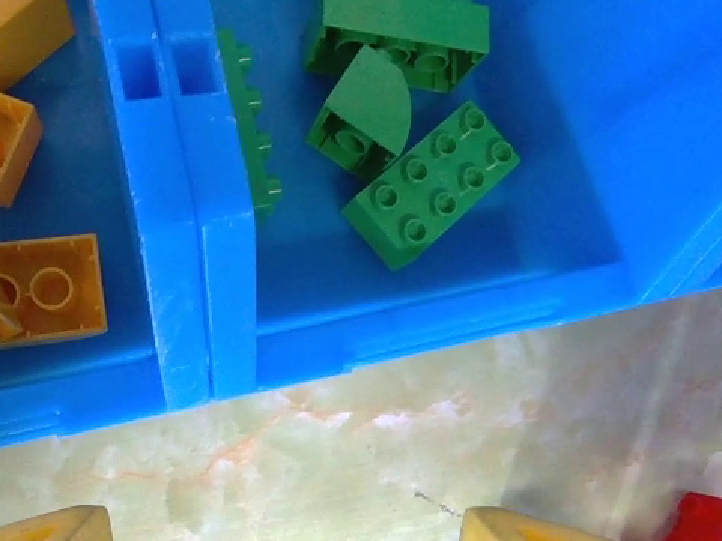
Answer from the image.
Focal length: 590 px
Question: The red lego: how far in front of the fingers, along the direction the hand points? I need it in millimeters. Just the number.
Answer: 92

Question: Along the approach direction, how far must the gripper still advance to reach the blue tray located at <139, 181>? I need it in millimeters. Just the number.
Answer: 38

Question: how far ahead along the gripper direction is the green lego block located at <464, 158>
I need it in millimeters. Just the number.
Answer: 156

Question: Is the red lego to the gripper's left or to its right?
Answer: right

